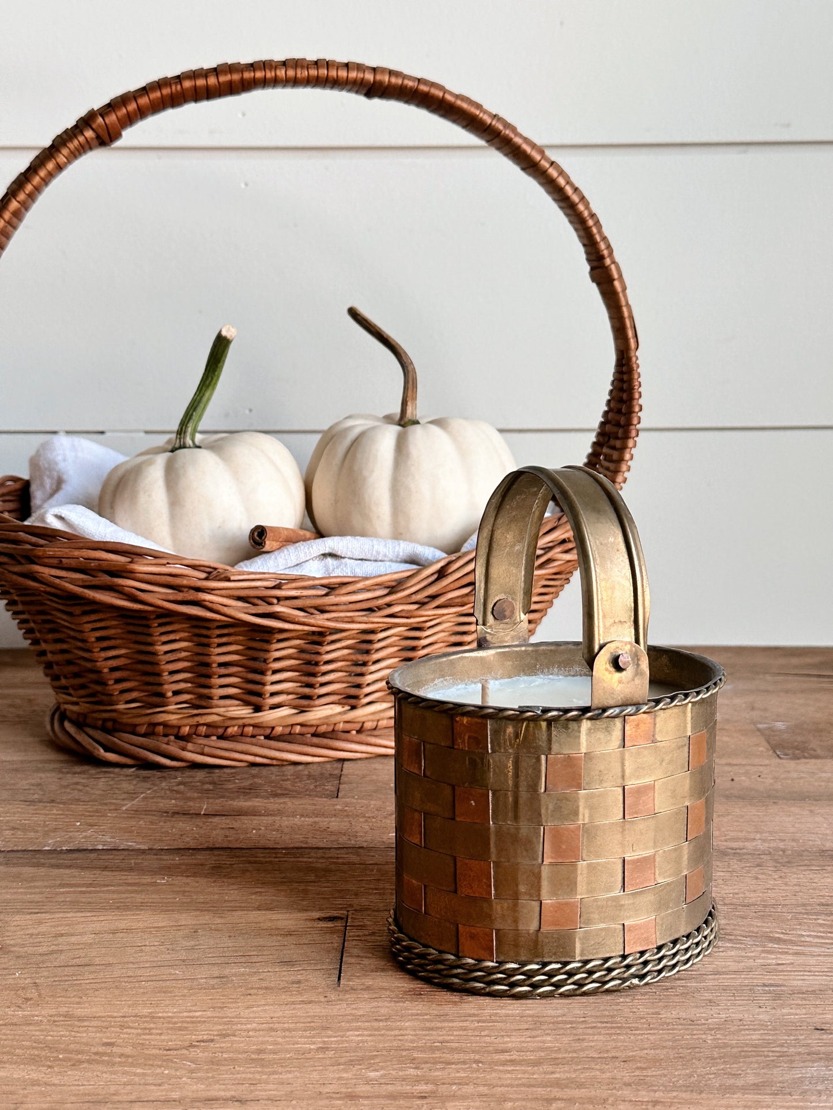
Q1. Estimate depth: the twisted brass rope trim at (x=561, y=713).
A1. 43.2 cm

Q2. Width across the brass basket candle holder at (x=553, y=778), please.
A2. 8.9 cm

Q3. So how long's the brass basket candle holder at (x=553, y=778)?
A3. 15.0 cm

